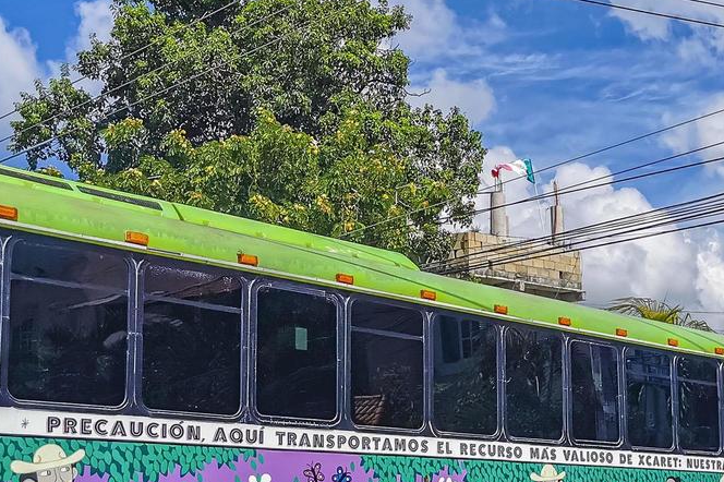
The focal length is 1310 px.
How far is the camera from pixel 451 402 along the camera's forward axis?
10.5 m

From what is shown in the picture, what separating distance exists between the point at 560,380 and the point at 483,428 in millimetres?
1207

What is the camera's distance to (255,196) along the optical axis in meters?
20.0

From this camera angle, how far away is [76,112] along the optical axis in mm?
25354

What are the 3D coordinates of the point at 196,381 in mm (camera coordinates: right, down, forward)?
(-1060, 912, 8688)

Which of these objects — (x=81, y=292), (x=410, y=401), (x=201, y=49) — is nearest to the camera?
(x=81, y=292)

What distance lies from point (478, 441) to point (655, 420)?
272cm

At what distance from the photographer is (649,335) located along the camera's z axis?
1276 centimetres

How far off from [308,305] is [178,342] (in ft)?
3.93

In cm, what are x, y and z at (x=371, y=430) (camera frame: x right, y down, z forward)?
(7, 140, 976)

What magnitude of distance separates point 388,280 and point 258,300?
1335mm

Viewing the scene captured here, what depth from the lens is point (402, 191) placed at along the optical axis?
22.4 m

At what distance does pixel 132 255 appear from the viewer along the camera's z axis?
8.48 m

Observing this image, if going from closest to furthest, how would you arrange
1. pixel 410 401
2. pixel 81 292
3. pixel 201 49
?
pixel 81 292, pixel 410 401, pixel 201 49

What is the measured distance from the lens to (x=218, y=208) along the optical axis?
67.5 feet

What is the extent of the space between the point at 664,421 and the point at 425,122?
13802 millimetres

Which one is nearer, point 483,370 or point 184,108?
point 483,370

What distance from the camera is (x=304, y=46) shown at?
25.1 meters

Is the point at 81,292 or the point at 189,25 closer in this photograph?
the point at 81,292

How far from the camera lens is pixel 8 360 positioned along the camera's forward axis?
772 centimetres

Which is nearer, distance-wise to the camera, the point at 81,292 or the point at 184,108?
the point at 81,292

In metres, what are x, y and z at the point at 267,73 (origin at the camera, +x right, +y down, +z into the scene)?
(-1.71, -3.08, 24.88)

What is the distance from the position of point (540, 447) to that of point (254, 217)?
10009 mm
